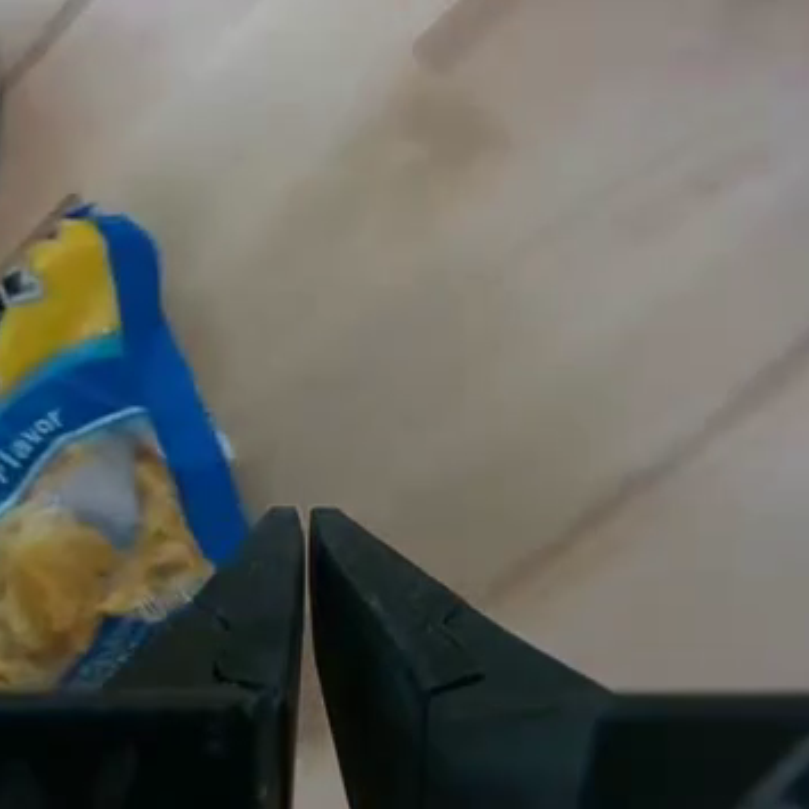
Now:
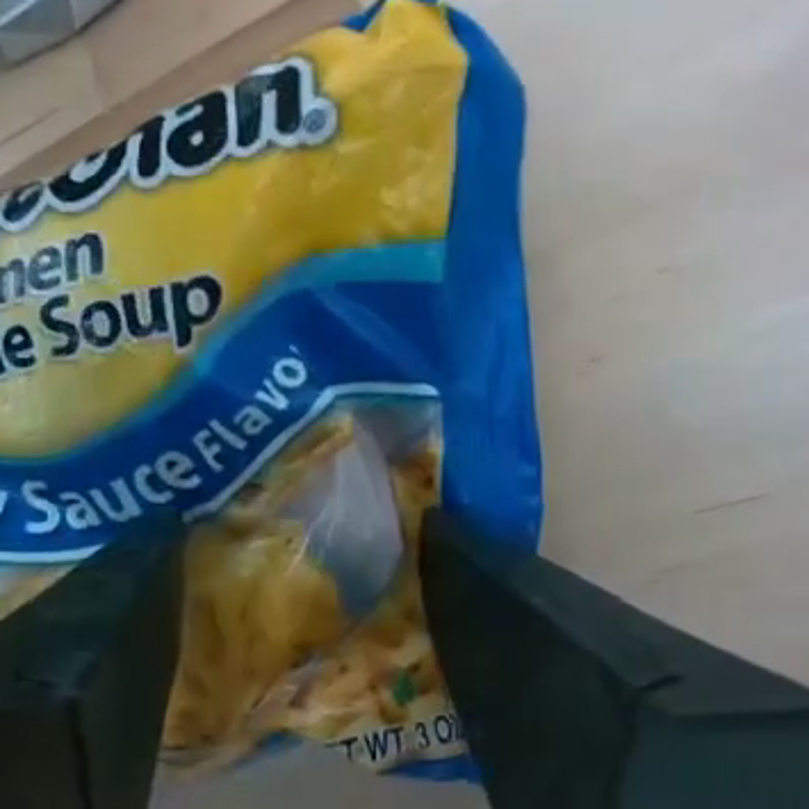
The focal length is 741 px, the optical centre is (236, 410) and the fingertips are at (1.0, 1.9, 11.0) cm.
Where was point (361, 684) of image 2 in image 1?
[140, 579]
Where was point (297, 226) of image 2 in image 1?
[39, 337]
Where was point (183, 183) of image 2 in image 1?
out of view
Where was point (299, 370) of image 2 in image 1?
[48, 423]
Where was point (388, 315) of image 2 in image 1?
[98, 379]
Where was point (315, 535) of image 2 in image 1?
[72, 507]
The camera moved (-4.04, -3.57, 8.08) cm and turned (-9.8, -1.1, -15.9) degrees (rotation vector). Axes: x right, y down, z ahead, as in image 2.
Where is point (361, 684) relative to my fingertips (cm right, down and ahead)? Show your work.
Match in image 1: (140, 579)
Lens distortion: small
Corrected for the turn = (140, 579) rotated by (9.8, 1.1, 15.9) degrees = (132, 421)
Disparity in y = 421 − 684 = -263 px
Pixels from centre = 421 − 410 = 11 px
Depth = (focal length × move down − pixels from centre × move ahead) ÷ disparity = (741 × (-3.57) − 11 × 8.08) ÷ (-263) = (-2645.37 − 88.88) ÷ (-263) = -2734.25 ÷ (-263) = 10.4 cm
Right of the camera = (x − centre x) × depth ÷ focal length = (361 − 236) × 10.4 ÷ 741 = 1.8 cm
Down from the camera = (y − centre y) × depth ÷ focal length = (684 − 410) × 10.4 ÷ 741 = 3.8 cm
From the fingertips = (right, down, depth) − fingertips = (1.8, 3.8, 10.4) − (1.0, 1.9, 11.0) = (0.8, 1.9, -0.6) cm
Is that point where the fingertips would close? maybe
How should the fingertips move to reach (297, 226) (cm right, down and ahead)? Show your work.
Match in image 1: (39, 337)
Lens distortion: small
Corrected for the turn = (39, 337) rotated by (9.8, 1.1, 15.9) degrees = (93, 156)
Disparity in x = 93 − 297 = -204 px
Pixels from centre = 93 − 236 = -143 px
Depth = (focal length × move right − pixels from centre × move ahead) ÷ disparity = (741 × (-4.04) − (-143) × 8.08) ÷ (-204) = (-2993.64 − (-1155.44)) ÷ (-204) = -1838.2 ÷ (-204) = 9.0 cm
Right of the camera = (x − centre x) × depth ÷ focal length = (297 − 236) × 9.0 ÷ 741 = 0.7 cm
Down from the camera = (y − centre y) × depth ÷ focal length = (226 − 410) × 9.0 ÷ 741 = -2.2 cm
From the fingertips = (right, down, depth) − fingertips = (0.7, -2.2, 9.0) − (1.0, 1.9, 11.0) = (-0.3, -4.1, -2.0) cm
Is that point where the fingertips would close? no
